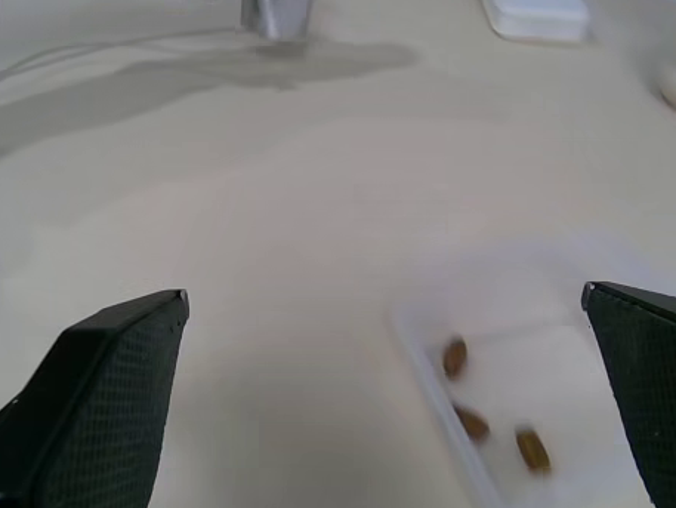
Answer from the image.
Query: Say the depth of the spot at pixel <422, 449>. A rough figure will do.
Result: 23 cm.
Query: Okay, how far behind the spot at pixel <493, 446> does the spot at pixel <471, 15> sit? A rough figure will do.
Result: 35 cm.
Query: Let me check the distance from the spot at pixel <493, 446> to the spot at pixel <301, 24>. A rough figure will do.
Result: 32 cm.
Query: If you measured straight from the spot at pixel <422, 449> to the spot at pixel <320, 80> with a ruler, what would you get? A rough figure will do.
Result: 31 cm.
